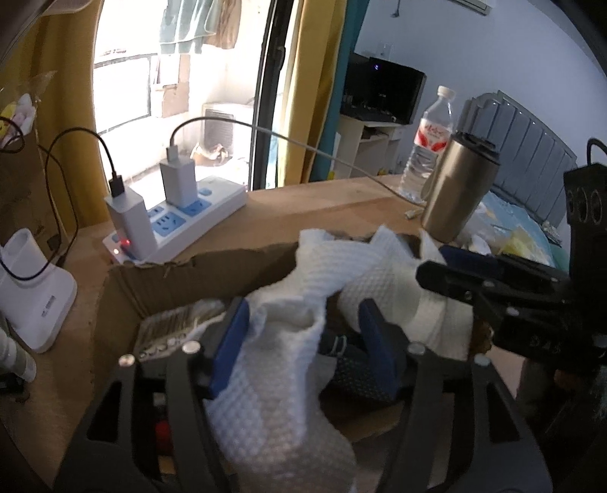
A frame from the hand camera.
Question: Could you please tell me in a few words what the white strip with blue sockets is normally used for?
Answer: Powering electrical devices

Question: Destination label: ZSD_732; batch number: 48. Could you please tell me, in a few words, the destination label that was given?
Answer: ZSD_732

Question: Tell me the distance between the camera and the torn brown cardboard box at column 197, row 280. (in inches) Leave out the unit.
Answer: 5.9

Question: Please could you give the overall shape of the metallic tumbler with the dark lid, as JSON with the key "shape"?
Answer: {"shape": "cylindrical"}

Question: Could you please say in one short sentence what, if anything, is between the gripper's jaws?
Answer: A white textured cloth is between the gripper's jaws.

